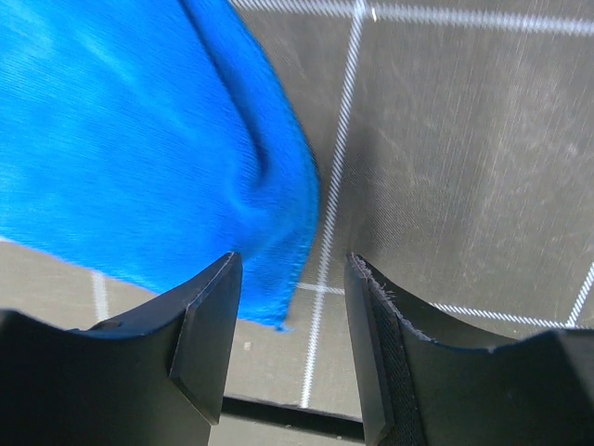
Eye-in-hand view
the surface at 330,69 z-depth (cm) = 12.9
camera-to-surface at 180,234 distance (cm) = 16.0
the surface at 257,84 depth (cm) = 13.3
